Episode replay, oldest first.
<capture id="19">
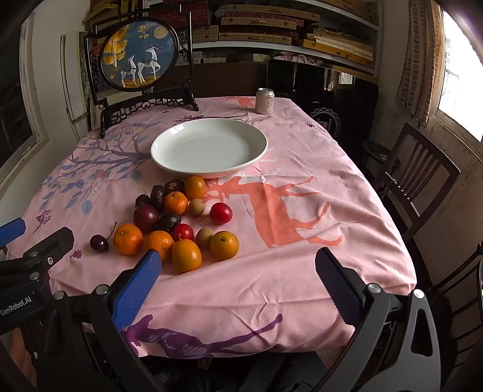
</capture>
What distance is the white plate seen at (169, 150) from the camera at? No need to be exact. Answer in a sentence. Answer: The camera sees the white plate seen at (169, 150) at a depth of 40 cm.
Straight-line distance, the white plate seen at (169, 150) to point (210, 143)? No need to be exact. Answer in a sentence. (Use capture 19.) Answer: The estimated distance from point (210, 143) to the white plate seen at (169, 150) is 10 cm.
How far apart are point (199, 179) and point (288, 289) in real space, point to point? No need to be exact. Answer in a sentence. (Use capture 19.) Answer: The 3D distance between point (199, 179) and point (288, 289) comes to 21 cm.
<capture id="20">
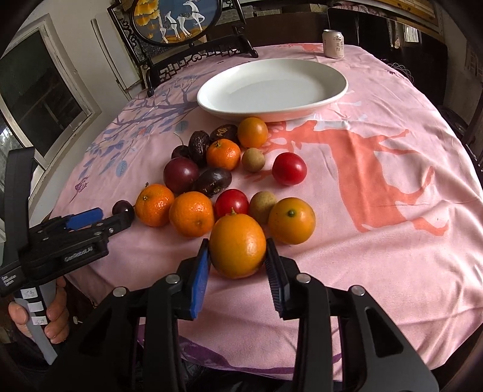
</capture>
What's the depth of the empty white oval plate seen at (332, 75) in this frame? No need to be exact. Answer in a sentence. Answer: Looking through the camera, the empty white oval plate seen at (332, 75) is about 25 cm away.
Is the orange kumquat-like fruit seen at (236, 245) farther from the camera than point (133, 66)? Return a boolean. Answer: False
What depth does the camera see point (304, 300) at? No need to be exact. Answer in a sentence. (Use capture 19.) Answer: The distance from the camera to point (304, 300) is 18 cm.
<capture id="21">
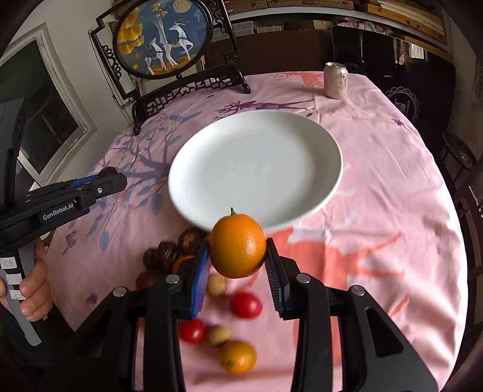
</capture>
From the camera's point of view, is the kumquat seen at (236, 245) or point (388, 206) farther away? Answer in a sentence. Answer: Between point (388, 206) and the kumquat seen at (236, 245), the object deeper in the scene is point (388, 206).
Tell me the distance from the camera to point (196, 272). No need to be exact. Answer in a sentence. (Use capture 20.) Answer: The depth of point (196, 272) is 8 cm.
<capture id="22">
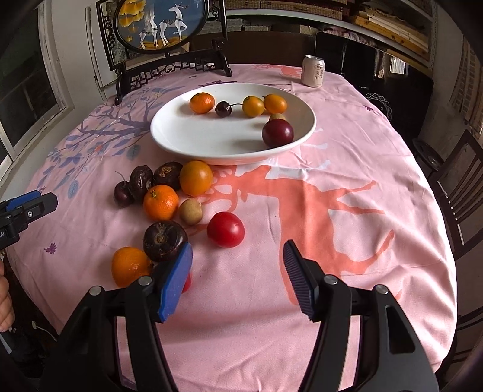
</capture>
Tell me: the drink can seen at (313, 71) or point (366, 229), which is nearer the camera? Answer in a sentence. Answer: Of the drink can seen at (313, 71) and point (366, 229), the one in front from the camera's view is point (366, 229).
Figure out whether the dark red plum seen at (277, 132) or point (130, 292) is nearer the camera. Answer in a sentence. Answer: Of the two, point (130, 292) and the dark red plum seen at (277, 132), the one nearest the camera is point (130, 292).
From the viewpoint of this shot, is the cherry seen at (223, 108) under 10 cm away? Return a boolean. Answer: False
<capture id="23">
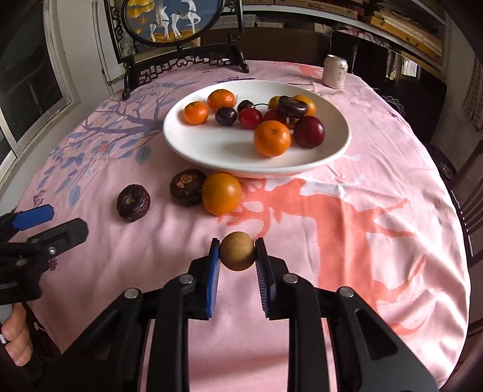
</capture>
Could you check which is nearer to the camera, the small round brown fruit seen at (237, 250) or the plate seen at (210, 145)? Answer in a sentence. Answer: Of the small round brown fruit seen at (237, 250) and the plate seen at (210, 145), the lower depth value goes to the small round brown fruit.
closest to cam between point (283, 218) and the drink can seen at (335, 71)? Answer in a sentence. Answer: Comparing point (283, 218) and the drink can seen at (335, 71), the smaller distance from the camera belongs to point (283, 218).
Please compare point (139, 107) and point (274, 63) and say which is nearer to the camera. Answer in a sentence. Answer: Looking at point (139, 107) and point (274, 63), the camera sits closer to point (139, 107).
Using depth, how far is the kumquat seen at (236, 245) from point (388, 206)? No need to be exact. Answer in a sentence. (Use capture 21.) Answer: The straight-line distance between the kumquat seen at (236, 245) and point (388, 206) is 22 cm.
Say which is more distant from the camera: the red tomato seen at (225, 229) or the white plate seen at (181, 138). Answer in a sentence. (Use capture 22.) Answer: Of the two, the red tomato seen at (225, 229) and the white plate seen at (181, 138), the farther is the white plate.
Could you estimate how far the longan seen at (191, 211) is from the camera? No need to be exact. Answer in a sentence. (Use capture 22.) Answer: The estimated depth of the longan seen at (191, 211) from the camera is 17 cm.
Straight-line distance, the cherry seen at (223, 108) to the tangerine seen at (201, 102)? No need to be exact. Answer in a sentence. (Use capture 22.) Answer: From the cherry seen at (223, 108) to the tangerine seen at (201, 102) it is 4 cm.
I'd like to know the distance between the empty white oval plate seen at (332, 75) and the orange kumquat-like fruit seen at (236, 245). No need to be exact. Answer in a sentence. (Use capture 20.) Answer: Between the empty white oval plate seen at (332, 75) and the orange kumquat-like fruit seen at (236, 245), the distance is 33 cm.
